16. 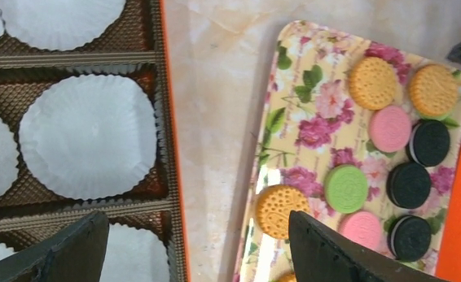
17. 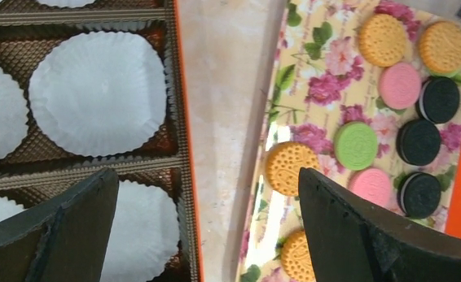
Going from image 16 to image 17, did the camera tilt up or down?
down
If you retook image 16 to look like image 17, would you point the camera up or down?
down
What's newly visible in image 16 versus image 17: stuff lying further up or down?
up
